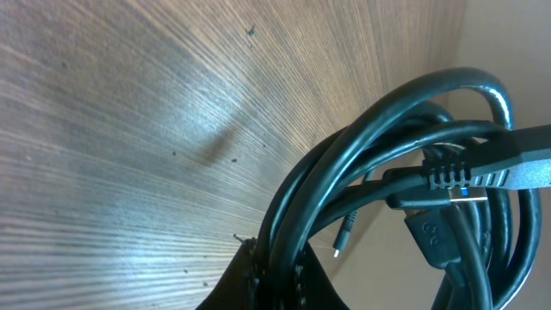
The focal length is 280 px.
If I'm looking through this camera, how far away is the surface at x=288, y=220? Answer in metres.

About 0.084 metres

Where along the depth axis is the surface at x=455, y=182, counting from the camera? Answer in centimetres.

About 10.4 centimetres

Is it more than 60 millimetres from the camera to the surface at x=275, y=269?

Yes

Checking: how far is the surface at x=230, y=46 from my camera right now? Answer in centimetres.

About 18.6 centimetres

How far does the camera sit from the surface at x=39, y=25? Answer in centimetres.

About 11.5 centimetres

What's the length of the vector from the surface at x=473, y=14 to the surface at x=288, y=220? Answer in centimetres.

About 60.0 centimetres

